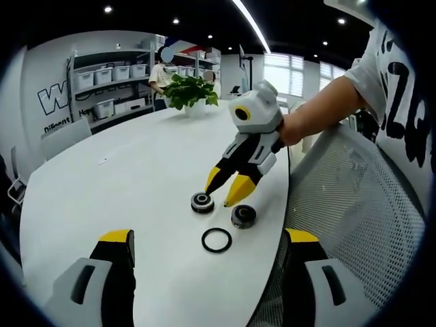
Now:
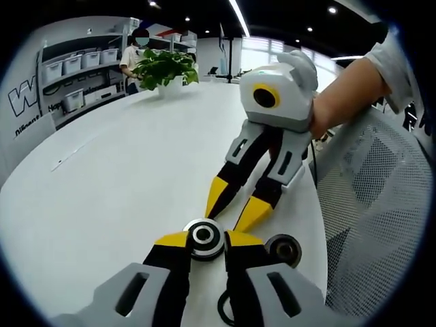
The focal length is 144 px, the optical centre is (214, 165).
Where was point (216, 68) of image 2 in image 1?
[238, 87]
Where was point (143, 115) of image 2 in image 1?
[172, 131]
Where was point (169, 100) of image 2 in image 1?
[195, 119]
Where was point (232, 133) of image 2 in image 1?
hidden
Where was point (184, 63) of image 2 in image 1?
[206, 88]
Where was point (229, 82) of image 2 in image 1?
hidden
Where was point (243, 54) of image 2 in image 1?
[265, 71]
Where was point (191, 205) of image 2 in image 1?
[200, 188]
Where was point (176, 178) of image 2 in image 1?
[194, 174]
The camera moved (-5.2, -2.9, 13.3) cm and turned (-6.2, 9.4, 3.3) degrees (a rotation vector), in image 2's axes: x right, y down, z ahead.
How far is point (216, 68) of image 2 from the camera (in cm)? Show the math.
Same point in image 1: (238, 87)
Lens distortion: too large to triangulate
Depth by eye ~ 175.6 cm
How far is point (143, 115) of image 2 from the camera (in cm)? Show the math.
Same point in image 1: (172, 131)
Lens distortion: too large to triangulate
Depth by eye ~ 46.2 cm
